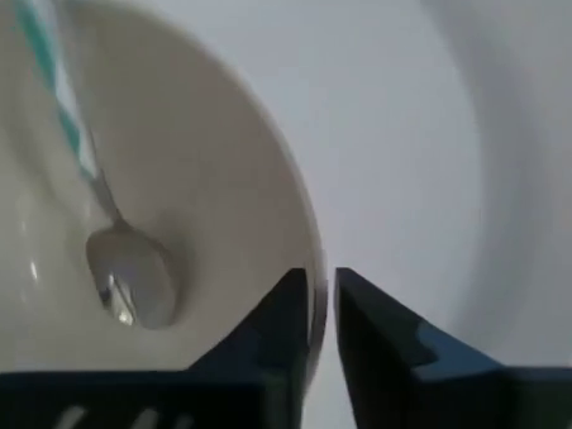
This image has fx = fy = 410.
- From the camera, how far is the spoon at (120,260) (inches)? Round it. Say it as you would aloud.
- seven inches
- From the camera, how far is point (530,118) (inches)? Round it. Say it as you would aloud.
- six inches
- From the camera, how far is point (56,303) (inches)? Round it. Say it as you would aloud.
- seven inches
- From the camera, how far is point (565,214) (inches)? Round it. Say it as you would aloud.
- six inches
